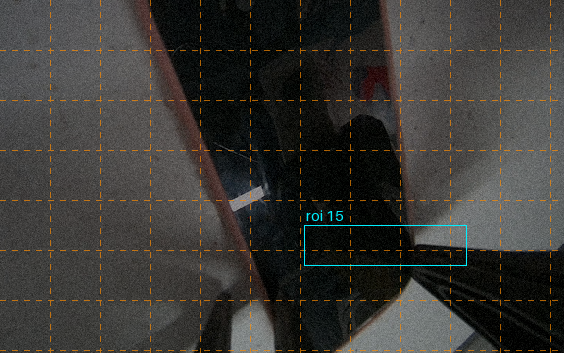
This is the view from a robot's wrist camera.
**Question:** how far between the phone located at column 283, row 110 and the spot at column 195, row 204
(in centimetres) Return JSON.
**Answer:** {"result_cm": 4.1}

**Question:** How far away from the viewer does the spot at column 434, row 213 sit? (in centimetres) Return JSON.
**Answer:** {"result_cm": 15.3}

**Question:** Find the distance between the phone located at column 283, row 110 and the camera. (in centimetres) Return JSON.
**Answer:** {"result_cm": 8.6}

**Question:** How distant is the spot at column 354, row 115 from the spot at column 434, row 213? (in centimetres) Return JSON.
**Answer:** {"result_cm": 8.4}

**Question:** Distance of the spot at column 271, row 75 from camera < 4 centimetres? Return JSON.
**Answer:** {"result": false}

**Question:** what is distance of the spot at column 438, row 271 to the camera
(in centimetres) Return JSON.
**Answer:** {"result_cm": 12.0}

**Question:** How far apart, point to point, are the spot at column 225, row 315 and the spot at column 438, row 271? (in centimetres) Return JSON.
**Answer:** {"result_cm": 9.0}

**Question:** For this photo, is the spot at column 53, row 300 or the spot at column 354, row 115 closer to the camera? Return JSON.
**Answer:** {"result": "spot at column 53, row 300"}

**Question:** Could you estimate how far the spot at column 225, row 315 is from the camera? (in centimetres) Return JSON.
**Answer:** {"result_cm": 8.3}

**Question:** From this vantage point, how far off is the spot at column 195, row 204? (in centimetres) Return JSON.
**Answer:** {"result_cm": 8.3}

